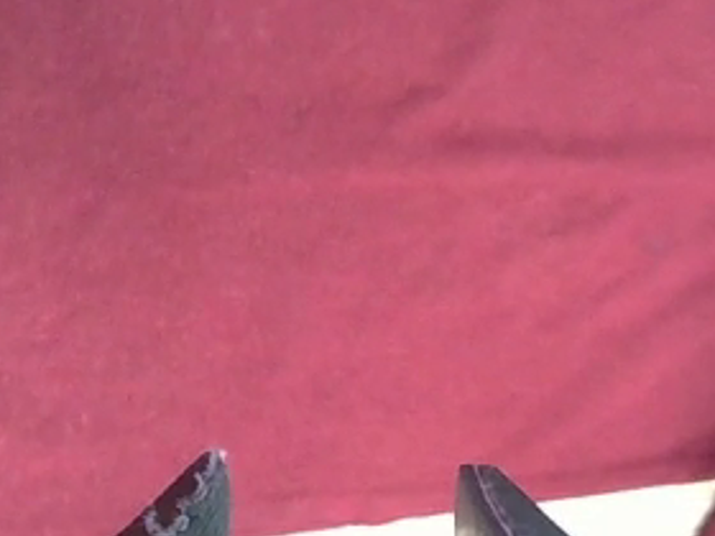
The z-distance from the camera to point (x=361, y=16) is 9.2 inches.
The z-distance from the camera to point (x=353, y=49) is 9.3 inches.
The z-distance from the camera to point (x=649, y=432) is 13.6 inches.
